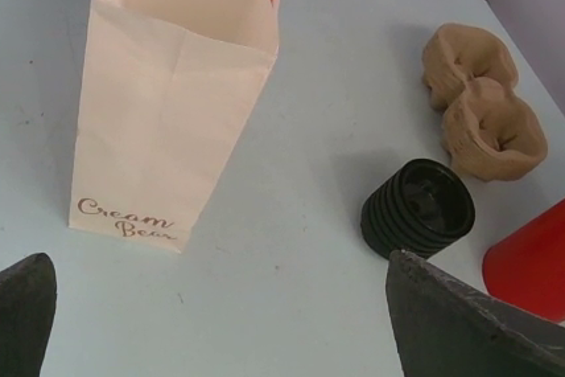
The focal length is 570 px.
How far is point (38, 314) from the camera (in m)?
0.137
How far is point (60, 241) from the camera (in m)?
0.522
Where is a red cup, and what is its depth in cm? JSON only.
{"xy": [559, 270], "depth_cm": 54.4}
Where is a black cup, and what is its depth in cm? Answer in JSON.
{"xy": [419, 210], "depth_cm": 57.2}
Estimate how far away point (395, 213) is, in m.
0.555
